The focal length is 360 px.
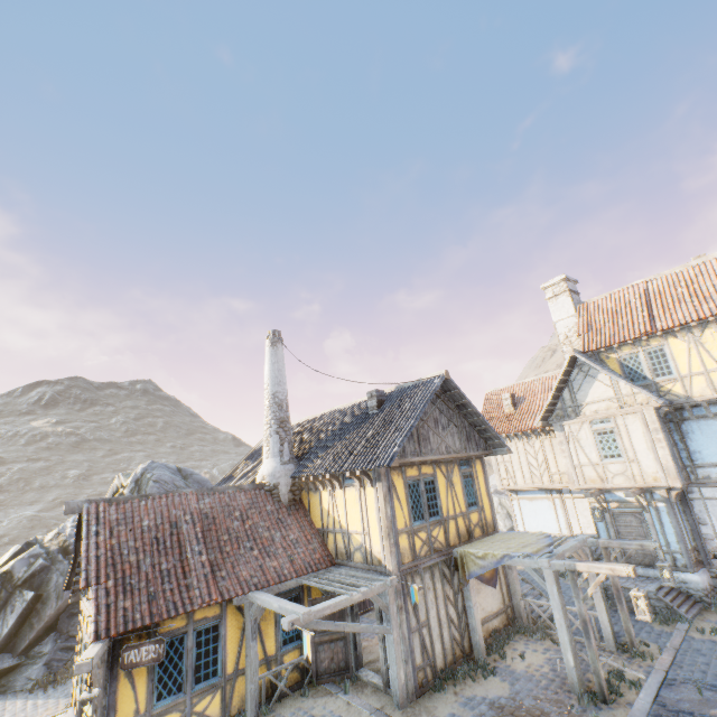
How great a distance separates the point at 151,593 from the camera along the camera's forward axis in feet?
29.5

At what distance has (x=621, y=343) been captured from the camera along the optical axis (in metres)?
15.8

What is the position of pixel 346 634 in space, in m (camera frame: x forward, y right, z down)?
(10.98, -0.36, 8.46)

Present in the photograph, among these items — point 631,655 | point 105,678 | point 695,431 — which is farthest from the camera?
point 695,431

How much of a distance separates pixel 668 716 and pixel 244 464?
687 inches

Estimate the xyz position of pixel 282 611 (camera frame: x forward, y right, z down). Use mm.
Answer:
(8586, -1811, 6050)

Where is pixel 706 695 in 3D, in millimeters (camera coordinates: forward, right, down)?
(8328, 8081, 7821)

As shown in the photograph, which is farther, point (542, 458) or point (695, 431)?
point (542, 458)

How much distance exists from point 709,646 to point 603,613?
2.72 meters

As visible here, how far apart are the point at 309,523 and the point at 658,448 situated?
13749 mm

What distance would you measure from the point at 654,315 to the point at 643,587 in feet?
35.1

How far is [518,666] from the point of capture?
33.9 ft

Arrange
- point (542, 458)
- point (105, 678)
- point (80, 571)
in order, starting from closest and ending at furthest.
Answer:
point (105, 678), point (80, 571), point (542, 458)

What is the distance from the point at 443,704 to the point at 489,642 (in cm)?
335

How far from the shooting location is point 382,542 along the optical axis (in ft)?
34.3

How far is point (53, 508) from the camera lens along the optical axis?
4766 centimetres

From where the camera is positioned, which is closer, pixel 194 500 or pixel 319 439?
pixel 194 500

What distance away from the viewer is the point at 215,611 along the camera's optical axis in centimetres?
969

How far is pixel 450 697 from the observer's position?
9273 mm

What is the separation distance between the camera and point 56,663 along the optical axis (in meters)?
13.0

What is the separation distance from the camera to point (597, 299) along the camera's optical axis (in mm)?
18438

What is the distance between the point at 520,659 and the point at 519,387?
47.2ft

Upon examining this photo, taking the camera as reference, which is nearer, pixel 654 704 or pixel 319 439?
pixel 654 704
